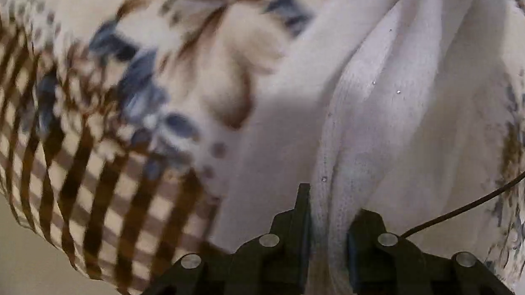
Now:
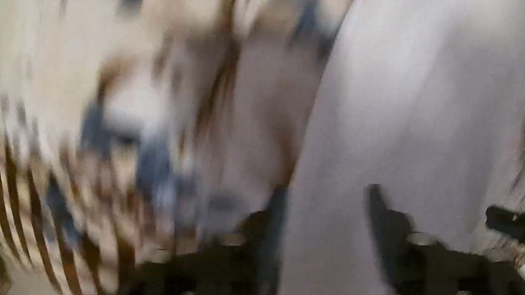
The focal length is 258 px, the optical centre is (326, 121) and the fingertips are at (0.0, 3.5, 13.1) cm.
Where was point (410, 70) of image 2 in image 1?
[373, 60]
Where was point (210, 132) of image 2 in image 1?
[188, 62]
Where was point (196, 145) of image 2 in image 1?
[174, 69]
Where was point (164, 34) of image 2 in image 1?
out of view
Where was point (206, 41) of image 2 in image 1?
[203, 1]
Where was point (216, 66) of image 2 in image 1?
[205, 18]
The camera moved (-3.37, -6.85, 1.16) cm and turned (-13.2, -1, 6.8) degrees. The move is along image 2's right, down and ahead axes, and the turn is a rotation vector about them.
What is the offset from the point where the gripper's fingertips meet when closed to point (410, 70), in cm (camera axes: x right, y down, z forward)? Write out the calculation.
Match in image 1: (373, 60)
Lens distortion: small
Corrected for the turn = (373, 60) rotated by (13.2, 1, -6.8) degrees = (370, -14)
Shift in y = -14 - 70 = -84 px
Pixels from centre = -14 - 121 = -135 px
Depth = (focal length * move down - pixels from centre * move ahead) / shift = (258 * (-6.85) - (-135) * 1.16) / (-84) = (-1767.3 - (-156.6)) / (-84) = -1610.7 / (-84) = 19.2 cm
Right of the camera ~ 6.6 cm
Down from the camera ~ -4.0 cm
From the fingertips = (right, down, depth) - fingertips = (6.6, -4.0, 19.2) - (0.0, 3.5, 13.1) = (6.6, -7.5, 6.1) cm
If I closed now, would that point be between the fingertips? no
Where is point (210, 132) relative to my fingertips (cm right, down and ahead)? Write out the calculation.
Match in image 1: (188, 62)
Lens distortion: significant, but it mostly cancels in the depth
Corrected for the turn = (188, 62) rotated by (13.2, 1, -6.8) degrees = (173, 14)
Shift in y = 14 - 132 = -118 px
Pixels from centre = 14 - 121 = -107 px
Depth = (focal length * move down - pixels from centre * move ahead) / shift = (258 * (-6.85) - (-107) * 1.16) / (-118) = (-1767.3 - (-124.12)) / (-118) = -1643.18 / (-118) = 13.9 cm
Right of the camera ~ -6.8 cm
Down from the camera ~ 0.6 cm
From the fingertips = (right, down, depth) - fingertips = (-6.8, 0.6, 13.9) - (0.0, 3.5, 13.1) = (-6.8, -2.9, 0.8) cm
If I closed now, would that point be between the fingertips? no
